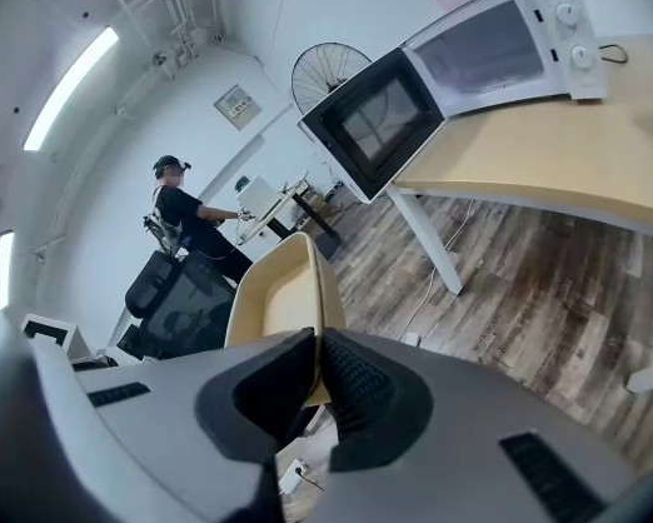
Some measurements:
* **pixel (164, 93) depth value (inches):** 68
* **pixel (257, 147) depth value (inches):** 100
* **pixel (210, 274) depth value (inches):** 33
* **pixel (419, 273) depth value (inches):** 45
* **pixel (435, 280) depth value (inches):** 41
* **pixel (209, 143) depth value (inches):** 90
